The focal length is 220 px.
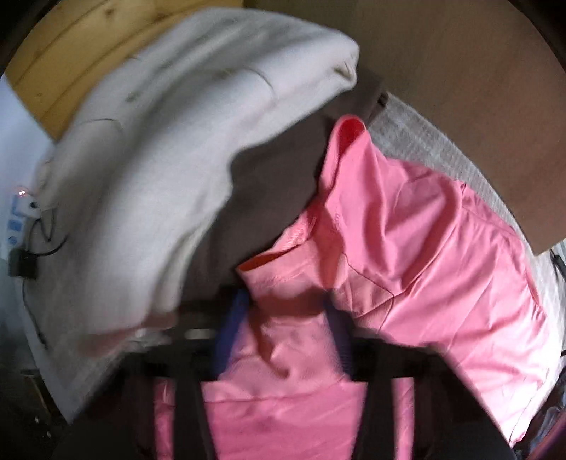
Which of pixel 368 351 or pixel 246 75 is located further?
pixel 246 75

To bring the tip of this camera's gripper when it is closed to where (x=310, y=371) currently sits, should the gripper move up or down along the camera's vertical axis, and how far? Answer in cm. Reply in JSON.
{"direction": "down", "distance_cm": 4.7}

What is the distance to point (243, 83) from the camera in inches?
3.60

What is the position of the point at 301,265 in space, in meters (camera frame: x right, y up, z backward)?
(0.011, -0.018, -0.122)

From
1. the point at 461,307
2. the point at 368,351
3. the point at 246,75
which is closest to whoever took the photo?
the point at 368,351

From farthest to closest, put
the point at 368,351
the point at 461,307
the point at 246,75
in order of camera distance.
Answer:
the point at 461,307 > the point at 246,75 > the point at 368,351

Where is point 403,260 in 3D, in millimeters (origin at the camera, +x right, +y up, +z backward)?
(82, -18, -131)

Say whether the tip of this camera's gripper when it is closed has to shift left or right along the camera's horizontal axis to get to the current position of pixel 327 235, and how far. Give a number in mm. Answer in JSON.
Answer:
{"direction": "right", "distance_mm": 25}

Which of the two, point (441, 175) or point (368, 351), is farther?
point (441, 175)

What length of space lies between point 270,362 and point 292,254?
0.068 m

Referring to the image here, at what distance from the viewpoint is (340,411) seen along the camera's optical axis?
0.106 m

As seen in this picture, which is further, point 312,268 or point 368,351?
point 312,268

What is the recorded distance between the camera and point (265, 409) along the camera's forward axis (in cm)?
10.8

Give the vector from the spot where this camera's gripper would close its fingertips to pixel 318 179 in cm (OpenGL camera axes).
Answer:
(2.1, 7.0, -0.2)

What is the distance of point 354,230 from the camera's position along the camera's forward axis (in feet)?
0.439

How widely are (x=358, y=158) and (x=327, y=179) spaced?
3.3 centimetres

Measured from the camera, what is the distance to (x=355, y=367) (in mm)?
67

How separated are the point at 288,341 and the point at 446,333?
0.120m

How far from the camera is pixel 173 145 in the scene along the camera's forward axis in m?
0.085

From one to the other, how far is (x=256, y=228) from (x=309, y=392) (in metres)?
0.108

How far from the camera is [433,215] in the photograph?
0.136 meters

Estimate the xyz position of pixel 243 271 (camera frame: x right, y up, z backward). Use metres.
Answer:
(-0.021, -0.020, -0.116)

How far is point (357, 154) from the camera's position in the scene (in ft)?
0.449

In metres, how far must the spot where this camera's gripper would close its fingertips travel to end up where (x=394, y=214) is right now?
0.093

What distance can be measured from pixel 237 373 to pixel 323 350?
5.5 centimetres

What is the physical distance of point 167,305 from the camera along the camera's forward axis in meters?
0.102

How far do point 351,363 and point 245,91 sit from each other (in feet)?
0.432
